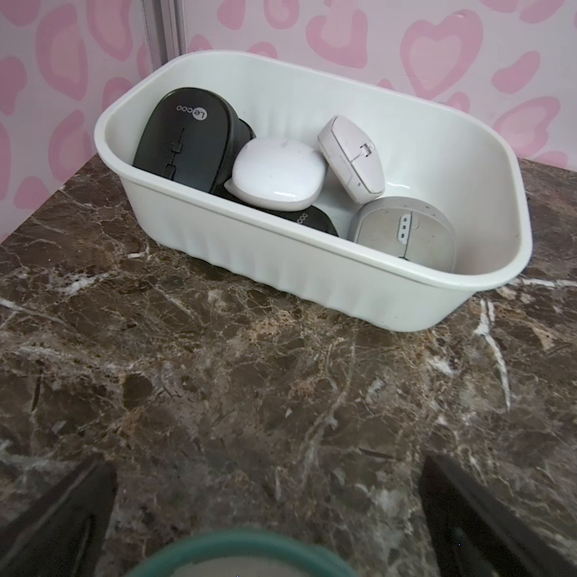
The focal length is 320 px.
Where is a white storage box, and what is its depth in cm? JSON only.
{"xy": [449, 161], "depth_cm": 24.7}
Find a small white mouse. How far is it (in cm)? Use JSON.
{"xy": [279, 169], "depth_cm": 19.9}
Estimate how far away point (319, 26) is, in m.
0.33
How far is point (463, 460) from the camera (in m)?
0.16
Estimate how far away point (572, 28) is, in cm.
27.5
